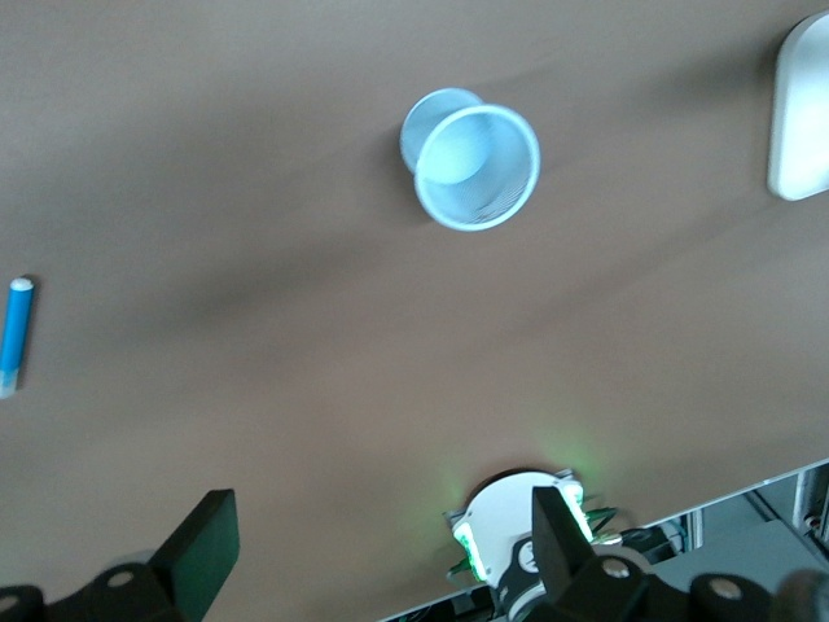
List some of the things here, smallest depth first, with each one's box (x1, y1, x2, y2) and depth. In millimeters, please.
- blue marker: [0, 277, 34, 399]; 425 mm
- light blue plastic cup: [400, 88, 540, 231]; 441 mm

